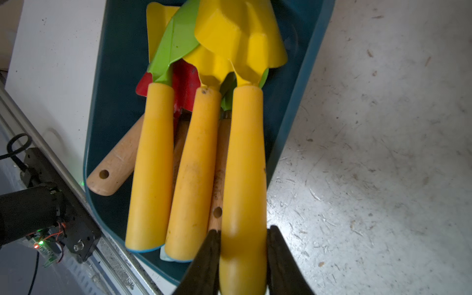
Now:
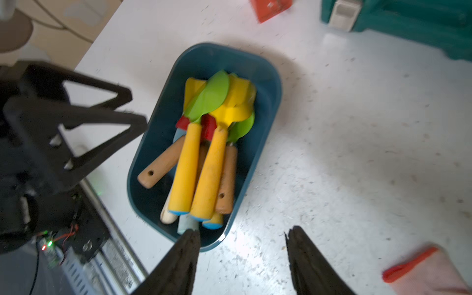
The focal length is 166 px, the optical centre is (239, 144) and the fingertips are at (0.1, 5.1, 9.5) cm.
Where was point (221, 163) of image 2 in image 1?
[211, 154]
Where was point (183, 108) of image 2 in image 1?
[148, 56]
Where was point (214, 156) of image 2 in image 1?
[198, 144]
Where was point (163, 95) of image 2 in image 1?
[105, 46]
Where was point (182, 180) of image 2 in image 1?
[142, 195]
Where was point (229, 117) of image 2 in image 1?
[222, 65]
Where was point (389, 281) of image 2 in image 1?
out of view
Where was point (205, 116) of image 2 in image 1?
[180, 66]
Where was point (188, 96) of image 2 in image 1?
[156, 35]
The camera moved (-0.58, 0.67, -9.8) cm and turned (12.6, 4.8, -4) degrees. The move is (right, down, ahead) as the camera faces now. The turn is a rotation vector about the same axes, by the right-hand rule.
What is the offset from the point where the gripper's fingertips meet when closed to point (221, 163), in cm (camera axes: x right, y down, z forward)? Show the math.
Same point in image 1: (211, 154)
Lens distortion: small
Without the rotation = (211, 154) rotated by (-12.6, -4.8, 4) degrees = (193, 190)
Parallax in x = 193 - 221 = -28 px
Pixels from centre = 193 - 239 = -46 px
Depth = (focal length * move right - pixels from centre * move ahead) / parallax = (166 * (-0.58) - (-46) * (-9.8)) / (-28) = (-96.28 - 450.8) / (-28) = -547.08 / (-28) = 19.5 cm
Right of the camera ≈ -2.2 cm
Down from the camera ≈ 2.1 cm
From the fingertips = (right, down, depth) - fingertips = (-2.2, 2.1, 19.5) - (0.1, 5.1, 9.5) = (-2.3, -3.0, 10.0) cm
Would the fingertips close on that exact spot? no
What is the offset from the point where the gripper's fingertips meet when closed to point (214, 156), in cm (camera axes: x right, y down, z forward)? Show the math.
Same point in image 1: (198, 144)
Lens distortion: small
Without the rotation = (198, 144) rotated by (-12.6, -4.8, 4) degrees = (181, 178)
Parallax in x = 181 - 214 = -33 px
Pixels from centre = 181 - 239 = -58 px
Depth = (focal length * move right - pixels from centre * move ahead) / parallax = (166 * (-0.58) - (-58) * (-9.8)) / (-33) = (-96.28 - 568.4) / (-33) = -664.68 / (-33) = 20.1 cm
Right of the camera = (x - centre x) * depth / focal length = (214 - 239) * 20.1 / 166 = -3.0 cm
Down from the camera = (y - centre y) * depth / focal length = (156 - 144) * 20.1 / 166 = 1.5 cm
From the fingertips = (right, down, depth) - fingertips = (-3.0, 1.5, 20.1) - (0.1, 5.1, 9.5) = (-3.1, -3.6, 10.6) cm
Would the fingertips close on that exact spot? no
